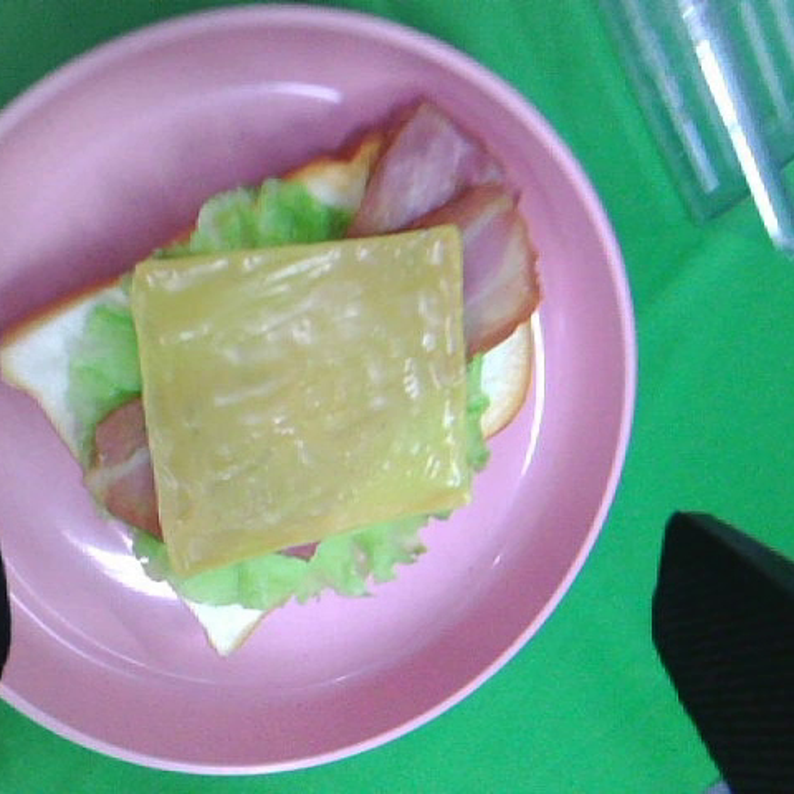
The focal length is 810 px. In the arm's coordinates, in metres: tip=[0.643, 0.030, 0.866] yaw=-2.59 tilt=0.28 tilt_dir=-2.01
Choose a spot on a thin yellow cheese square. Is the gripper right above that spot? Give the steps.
Thin yellow cheese square: pixel (303, 364)
Going straight down, the gripper lands at: (235, 403)
Gap right in the picture ≈ 0.018 m
Gap up in the picture ≈ 0.010 m
Picture right, in the arm's axes = (cos(yaw), sin(yaw)) = (cos(-2.59), sin(-2.59)) = (-0.852, -0.524)
Picture up, in the arm's axes = (-sin(yaw), cos(yaw)) = (0.524, -0.852)
Move = gap right × picture right + gap up × picture up = 0.018 × (-0.852, -0.524) + 0.010 × (0.524, -0.852) = (-0.010, -0.018) m
Target = tip + move = (0.643, 0.030) + (-0.010, -0.018) = (0.633, 0.012) m
Length of the move = √((-0.010)² + (-0.018)²) = 0.021 m
Lined up (within 0.02 m)? 0.021 ≥ 0.02, so no
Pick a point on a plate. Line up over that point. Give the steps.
Plate: pixel (196, 106)
Going straight down, the gripper lands at: (235, 403)
Gap right in the picture ≈ -0.007 m
Gap up in the picture ≈ 0.076 m
Picture right, in the arm's axes = (cos(yaw), sin(yaw)) = (cos(-2.59), sin(-2.59)) = (-0.852, -0.524)
Picture up, in the arm's axes = (-sin(yaw), cos(yaw)) = (0.524, -0.852)
Move = gap right × picture right + gap up × picture up = -0.007 × (-0.852, -0.524) + 0.076 × (0.524, -0.852) = (0.046, -0.061) m
Target = tip + move = (0.643, 0.030) + (0.046, -0.061) = (0.689, -0.031) m
Length of the move = √(0.046² + (-0.061)²) = 0.076 m
Lined up to begin with (within 0.02 m)? 0.076 ≥ 0.02, so no
